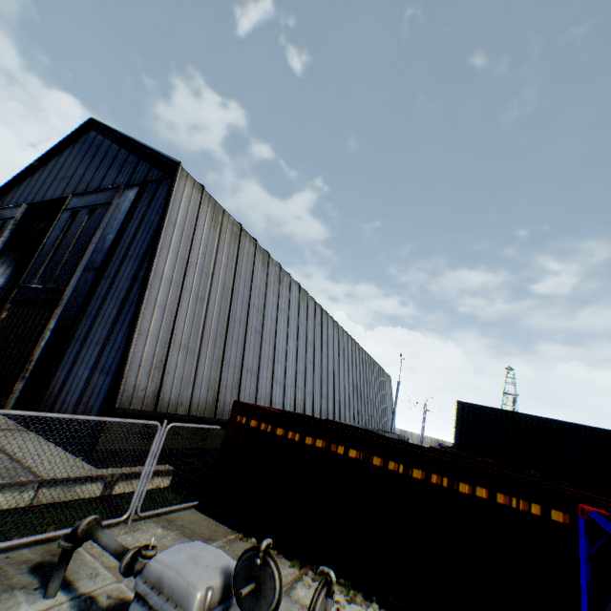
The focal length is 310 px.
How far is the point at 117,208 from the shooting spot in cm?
1419

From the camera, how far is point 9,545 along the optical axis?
4930mm

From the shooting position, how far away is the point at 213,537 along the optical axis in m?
7.12

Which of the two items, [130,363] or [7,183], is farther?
[7,183]

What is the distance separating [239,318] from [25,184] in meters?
20.0

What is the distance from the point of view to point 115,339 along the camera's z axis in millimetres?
10570

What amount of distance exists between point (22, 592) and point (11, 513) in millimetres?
2843

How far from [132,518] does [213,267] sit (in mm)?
9401

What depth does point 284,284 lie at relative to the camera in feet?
65.5

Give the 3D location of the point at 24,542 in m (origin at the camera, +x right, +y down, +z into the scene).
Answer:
(-4.89, 4.13, 5.32)

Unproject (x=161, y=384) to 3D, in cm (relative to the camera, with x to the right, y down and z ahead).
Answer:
(-484, 265, 1030)

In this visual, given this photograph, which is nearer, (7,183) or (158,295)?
(158,295)

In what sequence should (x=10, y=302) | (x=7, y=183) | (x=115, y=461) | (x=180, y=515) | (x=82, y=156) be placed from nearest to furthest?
(x=180, y=515) → (x=115, y=461) → (x=10, y=302) → (x=82, y=156) → (x=7, y=183)

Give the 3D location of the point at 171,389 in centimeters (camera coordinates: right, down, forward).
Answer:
(-471, 293, 1072)

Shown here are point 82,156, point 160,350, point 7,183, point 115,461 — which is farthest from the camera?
point 7,183

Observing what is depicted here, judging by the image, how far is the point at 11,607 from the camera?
13.1ft

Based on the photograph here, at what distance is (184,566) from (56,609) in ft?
8.14

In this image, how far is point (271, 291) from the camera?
1833cm

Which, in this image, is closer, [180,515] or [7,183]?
[180,515]

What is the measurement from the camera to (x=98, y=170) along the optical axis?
17.0 metres

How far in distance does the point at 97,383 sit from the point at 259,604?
9.41 metres

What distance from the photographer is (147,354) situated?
396 inches

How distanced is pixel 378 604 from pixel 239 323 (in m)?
11.2
